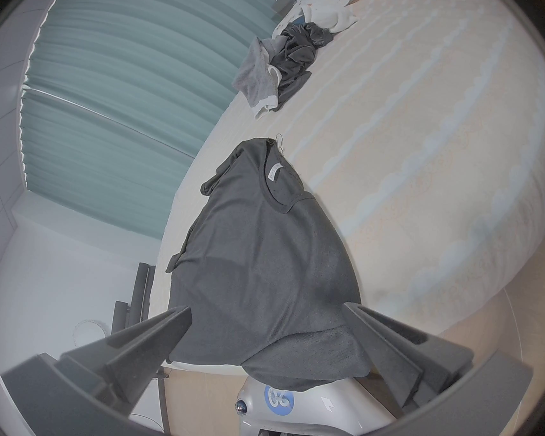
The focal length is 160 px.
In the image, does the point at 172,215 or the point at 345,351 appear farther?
the point at 172,215

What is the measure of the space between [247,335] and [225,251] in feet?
0.508

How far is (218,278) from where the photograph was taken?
28.1 cm

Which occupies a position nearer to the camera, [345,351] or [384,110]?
[345,351]

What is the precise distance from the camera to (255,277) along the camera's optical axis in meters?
0.213

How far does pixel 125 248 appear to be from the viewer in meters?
1.870

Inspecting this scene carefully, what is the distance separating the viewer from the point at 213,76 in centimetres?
114.2

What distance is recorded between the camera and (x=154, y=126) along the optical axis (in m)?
1.281

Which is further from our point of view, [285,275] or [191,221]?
[191,221]

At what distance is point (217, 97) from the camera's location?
128.9 centimetres

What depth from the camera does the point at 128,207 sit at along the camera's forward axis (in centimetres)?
180.7

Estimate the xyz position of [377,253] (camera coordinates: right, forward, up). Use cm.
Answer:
(8.5, 12.0, -2.7)

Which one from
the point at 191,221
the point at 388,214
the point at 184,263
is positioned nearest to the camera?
the point at 388,214

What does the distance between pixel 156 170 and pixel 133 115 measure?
0.662m

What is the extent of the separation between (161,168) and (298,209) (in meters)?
2.009

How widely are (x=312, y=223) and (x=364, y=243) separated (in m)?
0.054

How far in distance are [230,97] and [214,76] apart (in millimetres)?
248

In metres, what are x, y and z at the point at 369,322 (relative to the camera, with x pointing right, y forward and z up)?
(0.047, 0.064, -0.049)

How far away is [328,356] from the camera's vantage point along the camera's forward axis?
10.6 cm

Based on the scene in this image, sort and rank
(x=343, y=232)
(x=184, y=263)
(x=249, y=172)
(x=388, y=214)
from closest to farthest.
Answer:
1. (x=388, y=214)
2. (x=343, y=232)
3. (x=249, y=172)
4. (x=184, y=263)

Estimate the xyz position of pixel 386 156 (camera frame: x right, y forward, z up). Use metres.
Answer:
(0.111, 0.139, 0.060)

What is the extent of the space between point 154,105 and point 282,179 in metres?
1.750

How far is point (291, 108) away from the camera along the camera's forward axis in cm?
31.6
